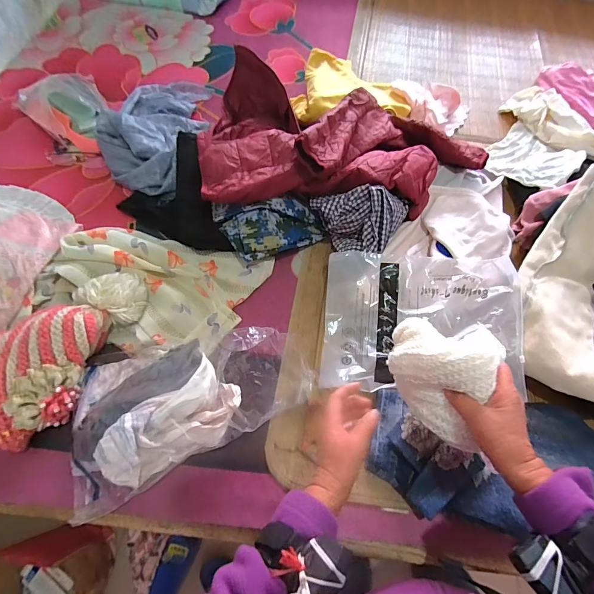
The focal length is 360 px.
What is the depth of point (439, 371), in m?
0.37
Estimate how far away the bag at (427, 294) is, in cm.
66.5
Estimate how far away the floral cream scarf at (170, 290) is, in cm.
66.9
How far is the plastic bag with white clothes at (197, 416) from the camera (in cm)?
53.4
